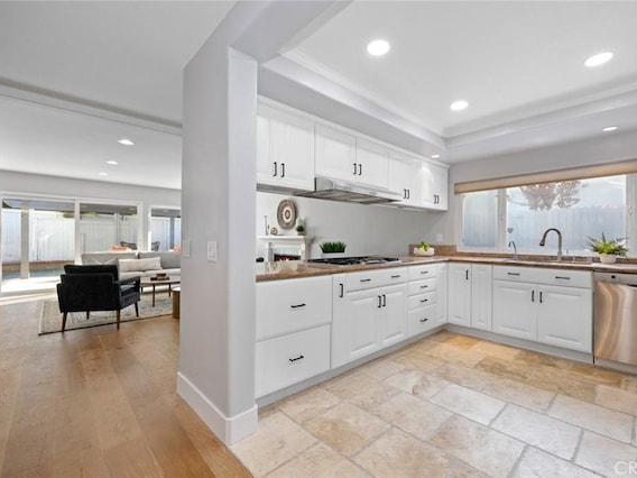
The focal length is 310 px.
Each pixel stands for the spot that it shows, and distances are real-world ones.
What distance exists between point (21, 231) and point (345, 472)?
7852mm

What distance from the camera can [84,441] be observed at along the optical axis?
1805 millimetres

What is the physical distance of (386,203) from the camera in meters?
3.59

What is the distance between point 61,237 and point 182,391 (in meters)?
6.47

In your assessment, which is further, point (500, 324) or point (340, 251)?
point (340, 251)

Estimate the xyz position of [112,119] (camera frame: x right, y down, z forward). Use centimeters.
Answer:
(-200, -117, 314)

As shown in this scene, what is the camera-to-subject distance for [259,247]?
7.17 meters

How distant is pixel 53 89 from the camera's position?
2.63m

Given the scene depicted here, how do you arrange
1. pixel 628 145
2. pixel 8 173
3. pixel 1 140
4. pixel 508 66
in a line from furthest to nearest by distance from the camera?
pixel 8 173 > pixel 1 140 > pixel 628 145 > pixel 508 66

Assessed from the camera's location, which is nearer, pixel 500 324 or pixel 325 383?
pixel 325 383

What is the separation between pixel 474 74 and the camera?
2.28 m

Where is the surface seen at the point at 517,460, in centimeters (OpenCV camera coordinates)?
(103, 114, 155)

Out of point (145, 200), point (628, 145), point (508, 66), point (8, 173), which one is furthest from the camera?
point (145, 200)

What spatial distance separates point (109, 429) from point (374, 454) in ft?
5.13

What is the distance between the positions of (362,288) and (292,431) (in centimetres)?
120

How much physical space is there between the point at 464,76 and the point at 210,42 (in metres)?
1.82

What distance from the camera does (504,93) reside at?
254 centimetres

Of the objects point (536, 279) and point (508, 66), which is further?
point (536, 279)

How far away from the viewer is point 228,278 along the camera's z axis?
175 centimetres

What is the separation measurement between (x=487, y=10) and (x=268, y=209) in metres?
5.96

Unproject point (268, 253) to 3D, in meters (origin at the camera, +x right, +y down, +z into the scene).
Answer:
(-1.09, 0.31, 6.93)

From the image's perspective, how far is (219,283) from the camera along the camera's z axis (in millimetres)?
1843

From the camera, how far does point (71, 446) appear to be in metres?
1.77
